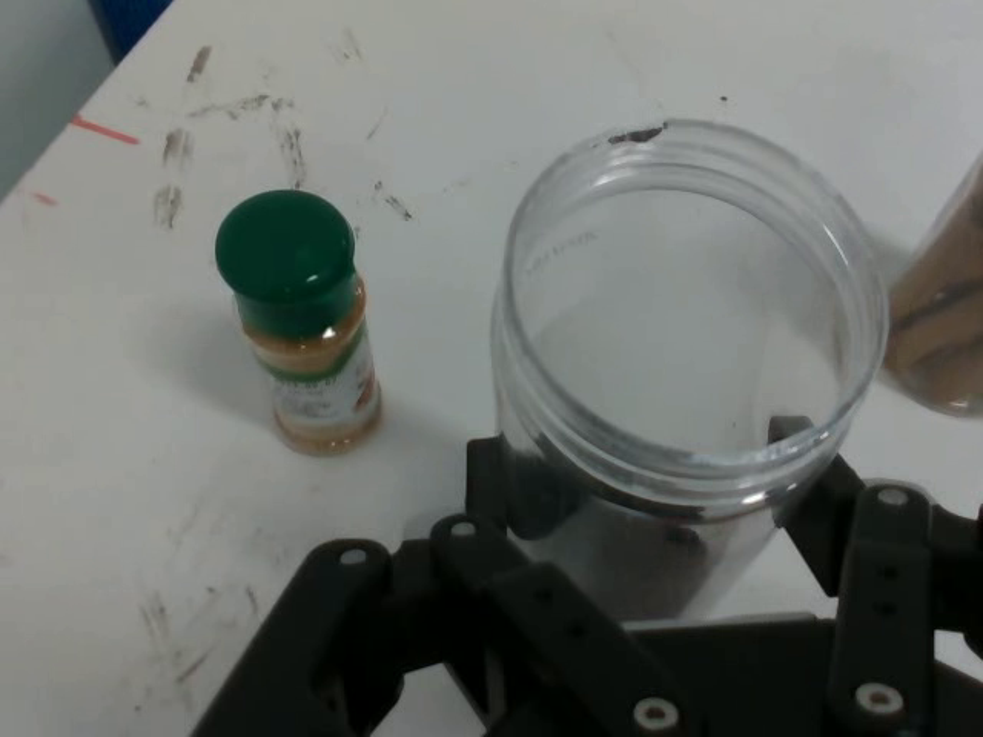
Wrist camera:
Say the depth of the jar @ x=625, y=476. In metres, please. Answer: The jar @ x=625, y=476 sits about 0.154 metres away.
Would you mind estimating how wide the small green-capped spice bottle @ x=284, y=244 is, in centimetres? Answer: roughly 3.4 centimetres
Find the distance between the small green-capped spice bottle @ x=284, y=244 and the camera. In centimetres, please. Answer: 24.7 centimetres or so.
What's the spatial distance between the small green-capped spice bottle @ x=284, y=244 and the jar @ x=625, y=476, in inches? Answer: About 5.1 inches.
